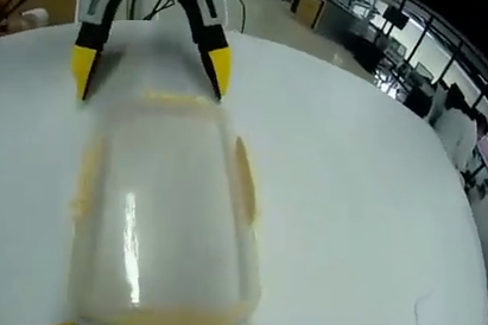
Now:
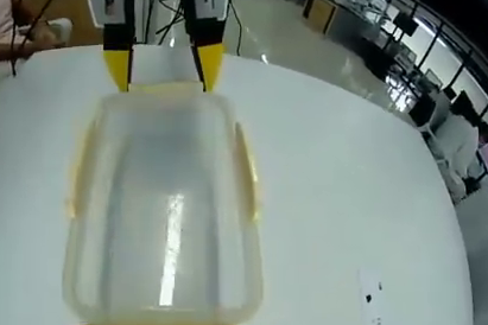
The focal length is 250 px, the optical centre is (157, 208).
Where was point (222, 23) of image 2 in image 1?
moved
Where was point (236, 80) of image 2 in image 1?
[252, 60]
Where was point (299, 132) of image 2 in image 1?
[339, 129]
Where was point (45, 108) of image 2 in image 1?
out of view
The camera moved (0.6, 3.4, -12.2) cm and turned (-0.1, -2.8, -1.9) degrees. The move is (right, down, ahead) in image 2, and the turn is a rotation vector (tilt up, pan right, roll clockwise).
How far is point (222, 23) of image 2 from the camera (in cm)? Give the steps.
Match in image 1: it moved, so can't triangulate
Estimated depth ≈ 14.2 cm
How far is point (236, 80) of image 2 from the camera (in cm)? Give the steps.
Match in image 1: (252, 60)
Lens distortion: too large to triangulate
Estimated depth ≈ 40.3 cm
